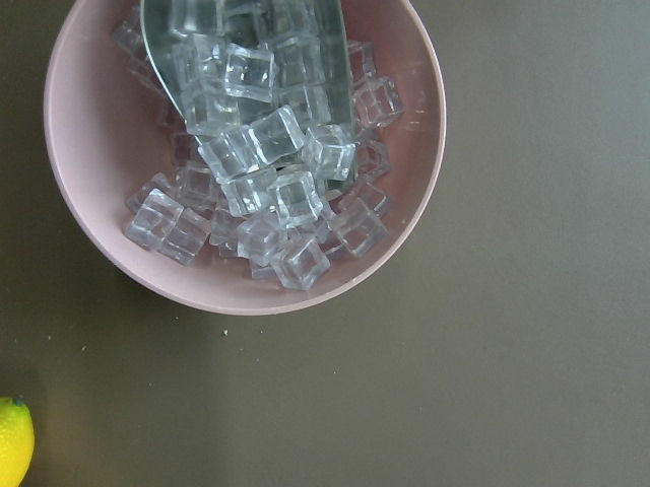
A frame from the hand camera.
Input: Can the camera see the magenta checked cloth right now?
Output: no
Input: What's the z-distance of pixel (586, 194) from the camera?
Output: 0.353 m
